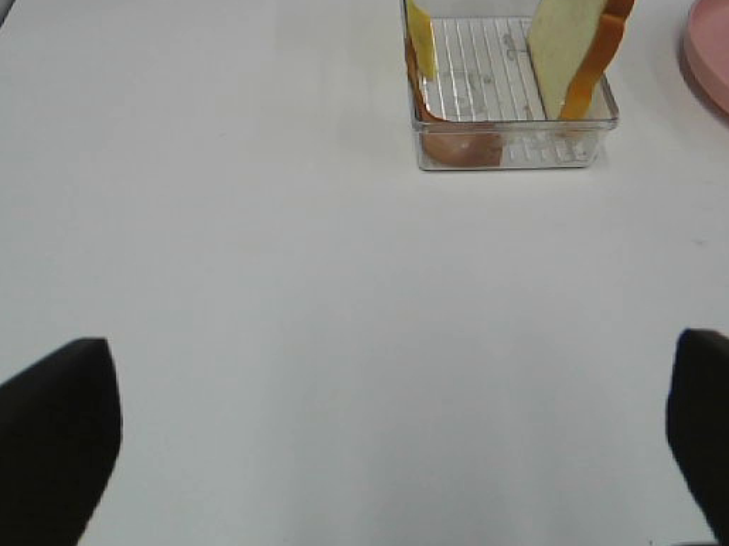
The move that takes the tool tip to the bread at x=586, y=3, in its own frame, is 5.1 inches right, 1.2 inches up and 14.4 inches forward.
